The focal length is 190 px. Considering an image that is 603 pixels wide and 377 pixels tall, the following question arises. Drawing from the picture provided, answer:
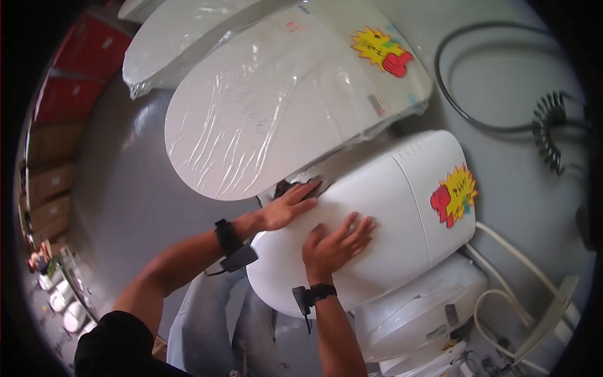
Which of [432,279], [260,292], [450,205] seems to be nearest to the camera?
[450,205]

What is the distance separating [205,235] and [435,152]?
528 mm

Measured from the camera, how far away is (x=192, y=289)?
468mm

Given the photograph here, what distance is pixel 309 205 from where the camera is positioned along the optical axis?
38.1cm

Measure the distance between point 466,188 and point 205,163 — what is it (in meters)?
0.68

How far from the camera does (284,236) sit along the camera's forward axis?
18.19 inches

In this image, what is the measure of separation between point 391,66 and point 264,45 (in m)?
0.31

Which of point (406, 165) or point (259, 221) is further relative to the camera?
point (406, 165)

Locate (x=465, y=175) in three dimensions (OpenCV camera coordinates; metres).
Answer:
(0.416, -0.072, 0.381)

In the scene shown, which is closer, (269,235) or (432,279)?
(269,235)

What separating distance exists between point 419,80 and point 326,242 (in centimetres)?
47.1

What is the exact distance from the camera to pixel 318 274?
1.364 ft

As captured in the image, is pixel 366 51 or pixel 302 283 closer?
pixel 366 51

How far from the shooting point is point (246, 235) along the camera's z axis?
35.0cm

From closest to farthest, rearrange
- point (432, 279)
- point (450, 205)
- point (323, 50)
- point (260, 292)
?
point (323, 50)
point (450, 205)
point (260, 292)
point (432, 279)

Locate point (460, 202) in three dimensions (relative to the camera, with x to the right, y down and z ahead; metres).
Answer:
(0.411, 0.000, 0.403)

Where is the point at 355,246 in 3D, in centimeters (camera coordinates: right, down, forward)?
(10.6, 9.9, 41.4)

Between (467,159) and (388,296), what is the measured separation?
60.1 centimetres

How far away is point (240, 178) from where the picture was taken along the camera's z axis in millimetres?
432

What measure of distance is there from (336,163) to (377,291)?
519mm

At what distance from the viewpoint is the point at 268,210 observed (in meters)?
0.37

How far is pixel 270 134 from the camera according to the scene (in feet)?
1.34

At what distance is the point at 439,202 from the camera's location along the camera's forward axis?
15.88 inches
